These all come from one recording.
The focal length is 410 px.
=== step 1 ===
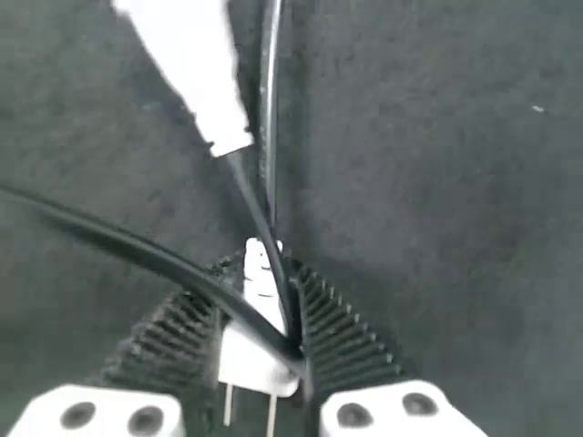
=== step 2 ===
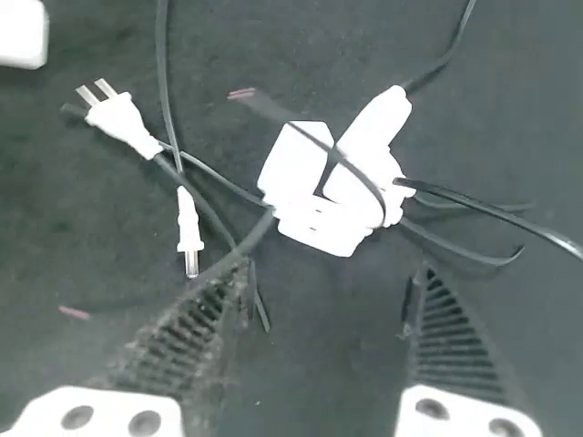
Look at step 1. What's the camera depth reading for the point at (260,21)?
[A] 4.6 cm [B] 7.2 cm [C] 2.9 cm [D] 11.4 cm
D
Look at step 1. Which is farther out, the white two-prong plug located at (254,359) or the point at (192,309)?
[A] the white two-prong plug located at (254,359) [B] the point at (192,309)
A
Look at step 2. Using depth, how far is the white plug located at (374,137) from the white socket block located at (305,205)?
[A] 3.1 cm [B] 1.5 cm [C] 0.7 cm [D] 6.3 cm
D
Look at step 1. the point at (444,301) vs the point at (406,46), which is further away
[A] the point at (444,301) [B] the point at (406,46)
A
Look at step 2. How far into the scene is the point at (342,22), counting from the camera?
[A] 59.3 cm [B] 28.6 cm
B
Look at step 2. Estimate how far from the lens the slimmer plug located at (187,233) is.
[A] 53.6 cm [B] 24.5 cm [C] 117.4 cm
B
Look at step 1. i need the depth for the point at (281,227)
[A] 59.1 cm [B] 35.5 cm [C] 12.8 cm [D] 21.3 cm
C
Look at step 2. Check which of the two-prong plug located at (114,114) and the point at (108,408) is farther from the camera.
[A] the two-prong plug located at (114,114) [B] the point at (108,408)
A
